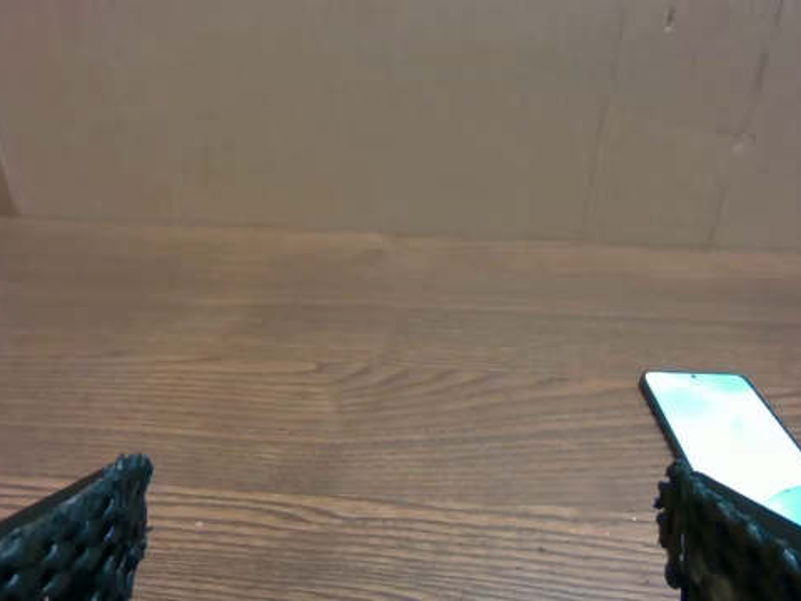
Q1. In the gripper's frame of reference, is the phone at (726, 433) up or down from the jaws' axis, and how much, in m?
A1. The up/down move of the end effector in its own frame that lines it up with the phone at (726, 433) is 0.150 metres down.

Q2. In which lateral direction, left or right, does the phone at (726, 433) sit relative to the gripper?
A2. Relative to my fingers, the phone at (726, 433) is on my right.

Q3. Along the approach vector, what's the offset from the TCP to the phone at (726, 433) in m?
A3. The along-axis distance from the fingertips to the phone at (726, 433) works out to 0.196 metres.

